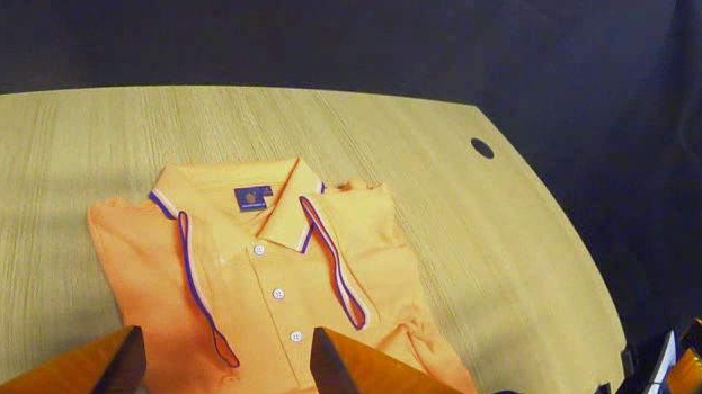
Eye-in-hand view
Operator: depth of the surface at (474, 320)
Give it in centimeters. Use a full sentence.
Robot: The surface at (474, 320) lies at roughly 37.6 cm from the camera.
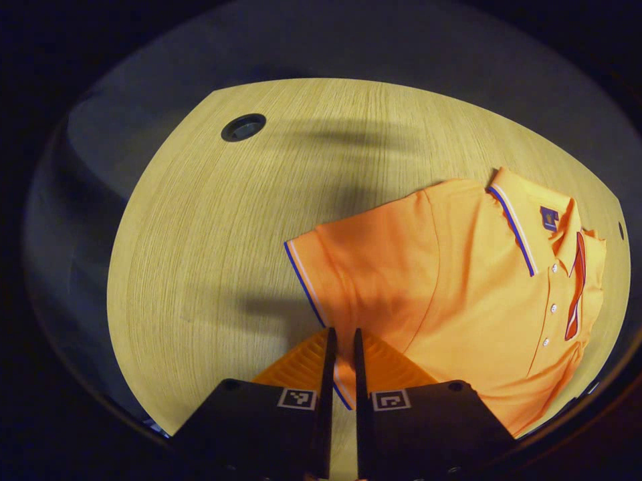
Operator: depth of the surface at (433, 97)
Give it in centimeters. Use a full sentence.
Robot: The surface at (433, 97) lies at roughly 21.5 cm from the camera.
